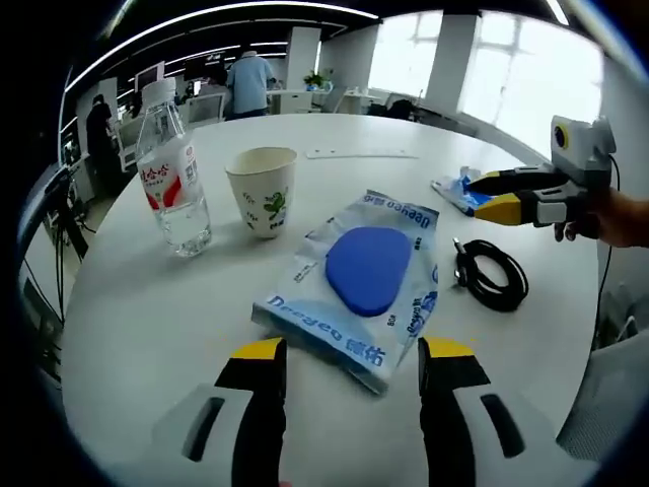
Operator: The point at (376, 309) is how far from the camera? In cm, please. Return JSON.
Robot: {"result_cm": 16}
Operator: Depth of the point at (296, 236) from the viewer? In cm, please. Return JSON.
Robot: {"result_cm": 23}
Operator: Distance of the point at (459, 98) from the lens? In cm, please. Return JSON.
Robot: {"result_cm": 197}
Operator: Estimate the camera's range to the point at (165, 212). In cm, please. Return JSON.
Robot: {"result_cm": 14}
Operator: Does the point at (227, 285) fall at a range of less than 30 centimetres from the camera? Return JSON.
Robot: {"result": true}
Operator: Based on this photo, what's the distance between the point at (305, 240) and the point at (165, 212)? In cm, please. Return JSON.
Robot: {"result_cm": 14}
